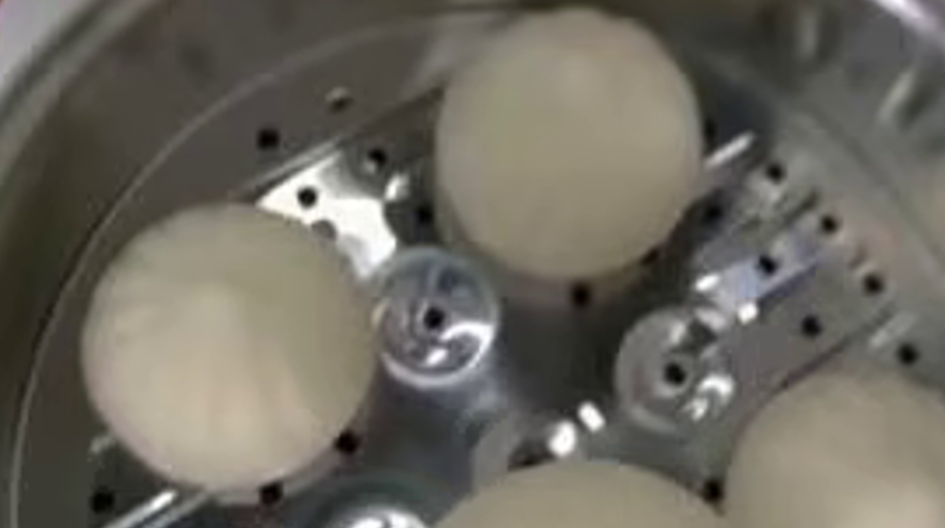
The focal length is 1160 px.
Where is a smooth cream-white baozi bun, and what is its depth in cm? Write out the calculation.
Pixel: (232, 330)
Edge pixels: (127, 246), (328, 446)
Apparent size = √((328 - 127)² + (446 - 246)²) = 284 px
Real size ≈ 7.2 cm
Depth = focal length × real size / apparent size = 1160 × 7.2 / 284 = 29.4 cm
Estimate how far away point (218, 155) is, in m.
0.337
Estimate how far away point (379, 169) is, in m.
0.344
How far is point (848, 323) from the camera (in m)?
0.345
